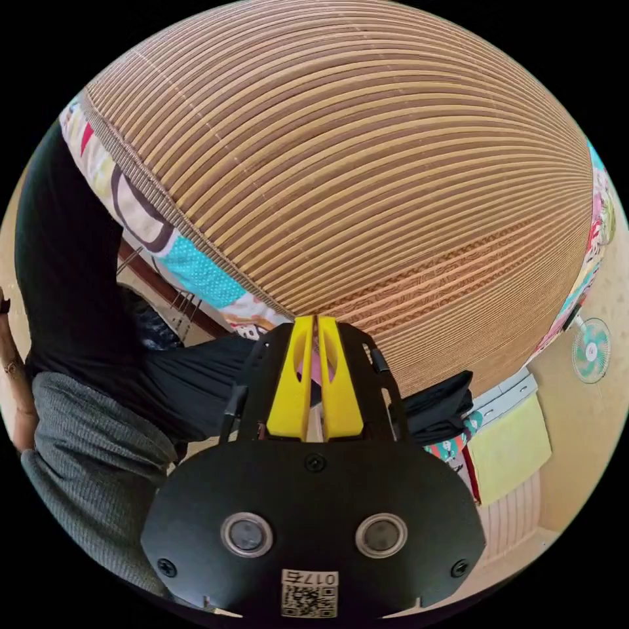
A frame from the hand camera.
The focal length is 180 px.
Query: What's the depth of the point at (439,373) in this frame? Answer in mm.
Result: Roughly 495 mm.
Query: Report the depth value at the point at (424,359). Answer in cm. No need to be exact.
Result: Roughly 38 cm.
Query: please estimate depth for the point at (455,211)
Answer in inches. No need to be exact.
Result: Roughly 6 in.
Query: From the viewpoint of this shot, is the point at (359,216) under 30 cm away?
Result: Yes.
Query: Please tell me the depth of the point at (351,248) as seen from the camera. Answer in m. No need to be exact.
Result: Roughly 0.18 m.
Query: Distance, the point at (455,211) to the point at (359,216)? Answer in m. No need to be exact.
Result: Roughly 0.13 m.
